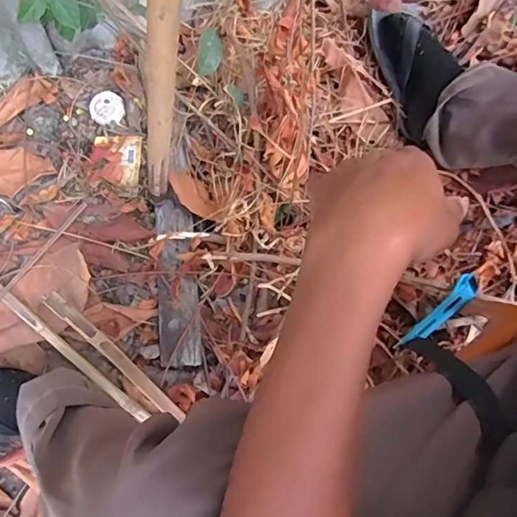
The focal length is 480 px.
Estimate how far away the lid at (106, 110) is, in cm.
82.8
